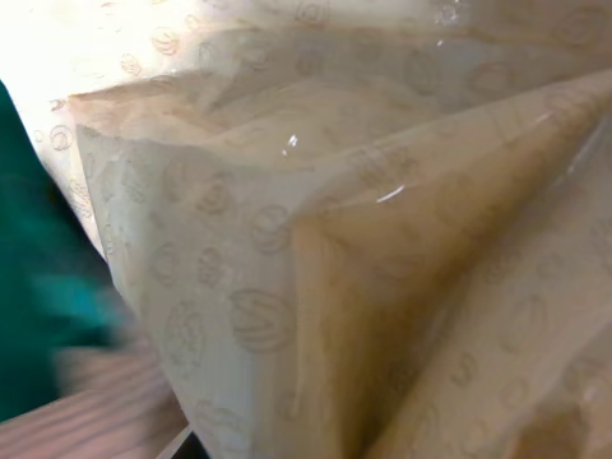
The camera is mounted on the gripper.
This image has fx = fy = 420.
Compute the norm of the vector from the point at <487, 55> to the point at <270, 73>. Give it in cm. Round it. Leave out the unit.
5
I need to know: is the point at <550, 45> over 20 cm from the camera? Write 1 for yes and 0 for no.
0
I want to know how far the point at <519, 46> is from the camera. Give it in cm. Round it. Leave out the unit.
8
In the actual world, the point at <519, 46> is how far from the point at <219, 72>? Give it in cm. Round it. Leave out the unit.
6
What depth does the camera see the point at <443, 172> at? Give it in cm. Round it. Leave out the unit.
7
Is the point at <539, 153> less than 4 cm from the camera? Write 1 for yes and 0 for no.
0
